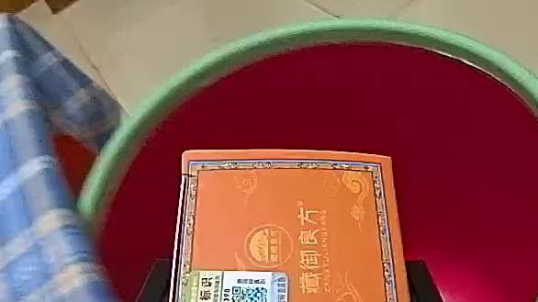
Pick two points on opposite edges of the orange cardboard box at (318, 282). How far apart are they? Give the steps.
Physical size ≈ 4.2 cm
Endpoints: (173, 282), (406, 282)
Size in pixels = 406 - 173 = 233 px
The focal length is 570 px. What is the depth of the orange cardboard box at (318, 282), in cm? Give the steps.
Depth = focal length * physical size / size in pixels = 570 * 4.2 / 233 = 10.3 cm
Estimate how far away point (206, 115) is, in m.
0.327
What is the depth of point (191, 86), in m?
0.319
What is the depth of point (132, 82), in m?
1.325
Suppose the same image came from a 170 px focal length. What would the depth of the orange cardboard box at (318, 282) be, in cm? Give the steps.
Depth = focal length * physical size / size in pixels = 170 * 4.2 / 233 = 3.1 cm
